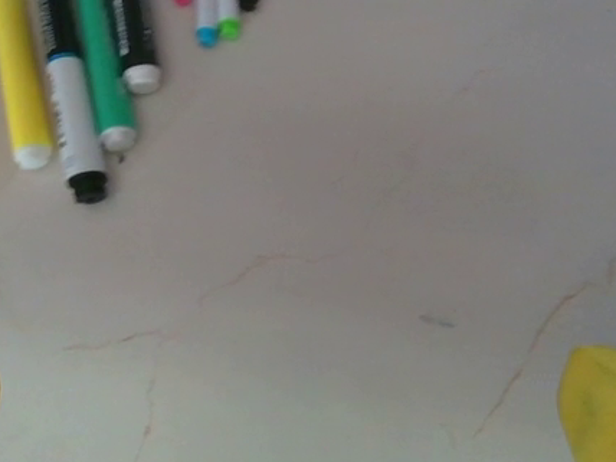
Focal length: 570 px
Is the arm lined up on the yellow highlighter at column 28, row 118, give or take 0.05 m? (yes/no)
No

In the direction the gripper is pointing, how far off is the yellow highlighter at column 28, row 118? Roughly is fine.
About 6 in

